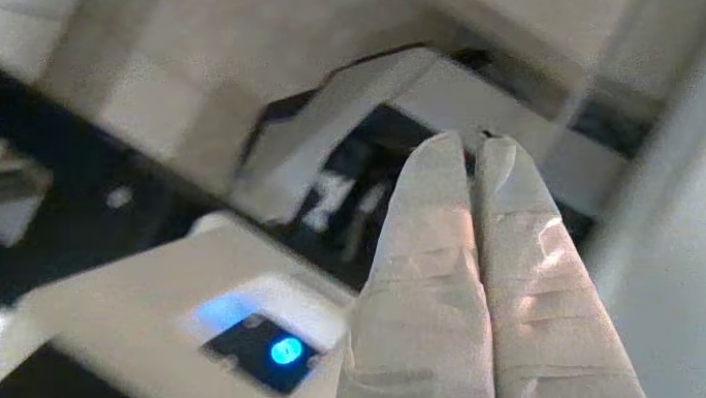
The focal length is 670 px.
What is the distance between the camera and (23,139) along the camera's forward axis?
49.7 centimetres

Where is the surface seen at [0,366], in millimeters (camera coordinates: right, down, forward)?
(-118, 56, 232)

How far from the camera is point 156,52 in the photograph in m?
1.268

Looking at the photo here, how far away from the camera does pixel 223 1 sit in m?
1.216

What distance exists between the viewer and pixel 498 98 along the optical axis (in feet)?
3.160

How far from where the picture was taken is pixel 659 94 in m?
0.354

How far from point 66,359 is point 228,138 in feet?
3.458

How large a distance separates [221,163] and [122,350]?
105.2 centimetres

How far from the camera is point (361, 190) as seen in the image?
3.260 ft

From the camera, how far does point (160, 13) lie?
1250mm

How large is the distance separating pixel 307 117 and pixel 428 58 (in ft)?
0.664

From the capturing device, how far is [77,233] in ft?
1.638

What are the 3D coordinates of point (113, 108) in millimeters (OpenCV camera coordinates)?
(-460, -176, 1312)

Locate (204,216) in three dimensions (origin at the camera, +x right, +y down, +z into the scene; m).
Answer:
(-0.105, 0.012, 0.485)

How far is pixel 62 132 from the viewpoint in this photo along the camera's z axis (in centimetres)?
49.3
